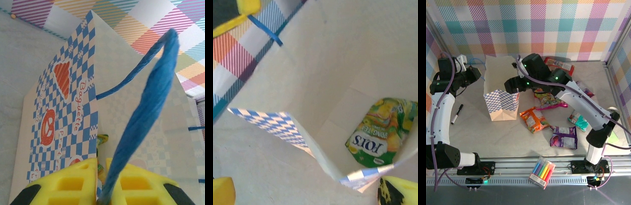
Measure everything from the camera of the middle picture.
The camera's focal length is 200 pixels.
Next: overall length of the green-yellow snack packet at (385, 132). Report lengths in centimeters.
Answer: around 15.0 cm
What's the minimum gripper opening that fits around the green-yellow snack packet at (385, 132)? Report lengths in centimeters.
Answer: around 9.2 cm
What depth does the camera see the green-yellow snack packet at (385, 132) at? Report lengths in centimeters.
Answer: around 35.8 cm
